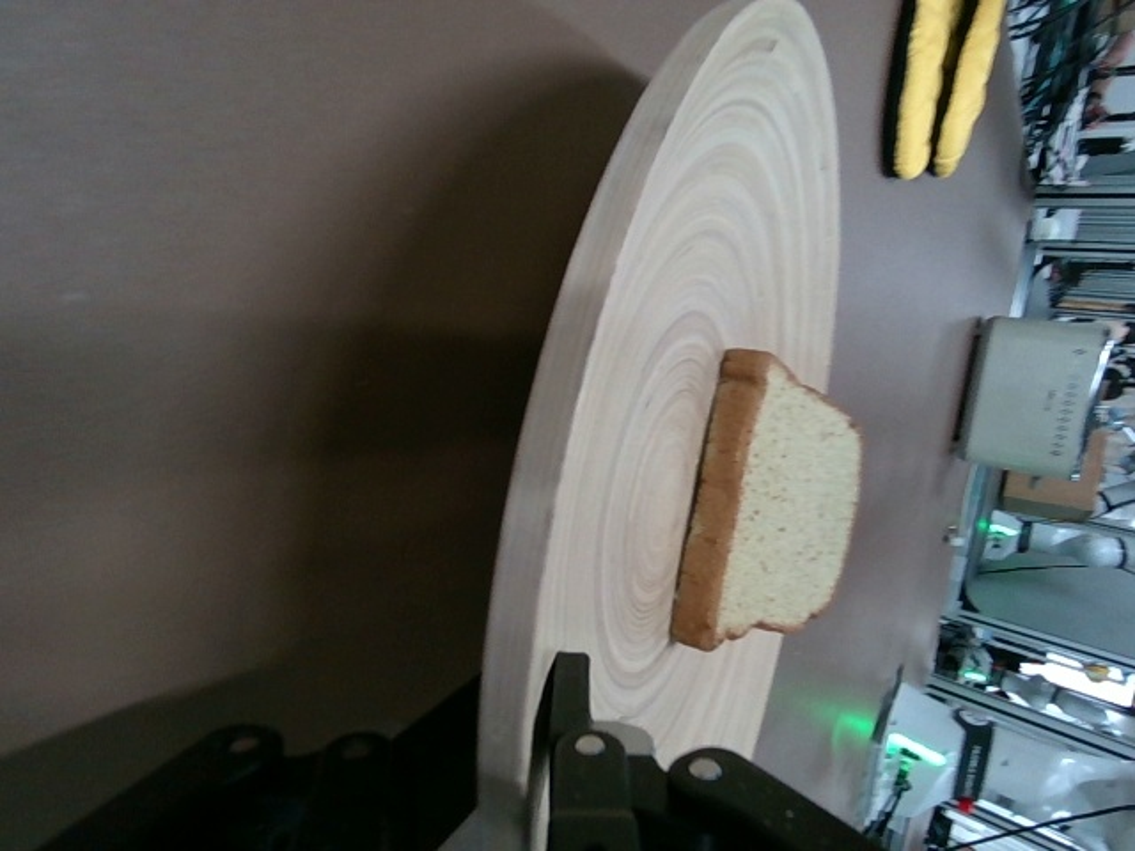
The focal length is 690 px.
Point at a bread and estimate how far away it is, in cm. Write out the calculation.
Position in the image: (782, 456)
Edge pixels: (750, 628), (799, 381)
Size in the image = √((799 - 750)² + (628 - 381)²) = 252 px
Real size ≈ 9.2 cm
Distance = focal length × real size / size in the image = 690 × 9.2 / 252 = 25.2 cm
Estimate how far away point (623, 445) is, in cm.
18.5
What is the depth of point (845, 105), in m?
0.386
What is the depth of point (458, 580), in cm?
19.3
